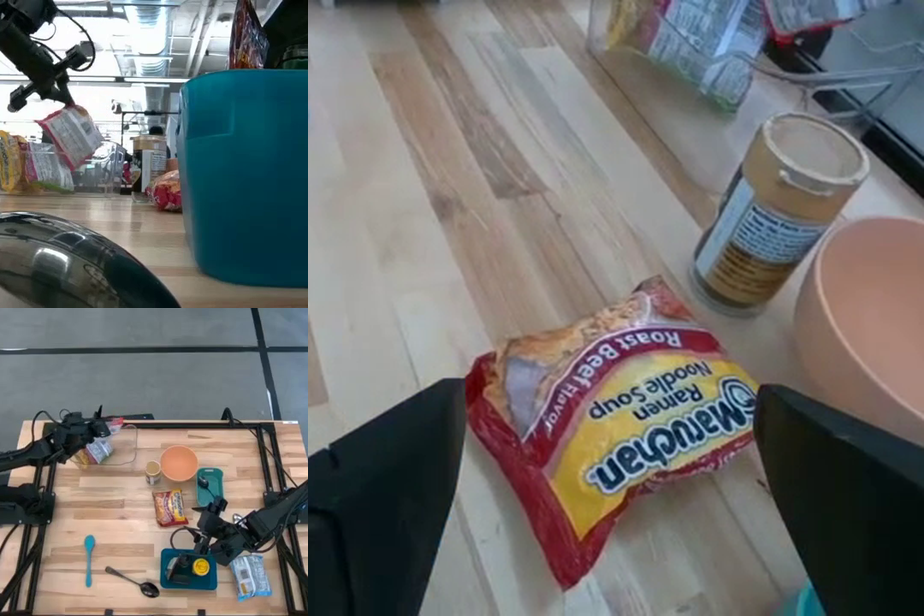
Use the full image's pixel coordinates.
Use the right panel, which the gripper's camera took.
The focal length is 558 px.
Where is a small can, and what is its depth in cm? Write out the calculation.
Position in the image: (769, 209)
Opposite edges: (705, 294), (833, 124)
Size in the image = sqrt((833 - 705)**2 + (294 - 124)**2) = 213 px
Actual size ~ 11.7 cm
Distance = focal length * actual size / size in the image = 558 * 11.7 / 213 = 30.7 cm
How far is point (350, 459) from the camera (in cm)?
7.1
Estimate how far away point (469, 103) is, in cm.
43.9
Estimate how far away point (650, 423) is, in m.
0.23
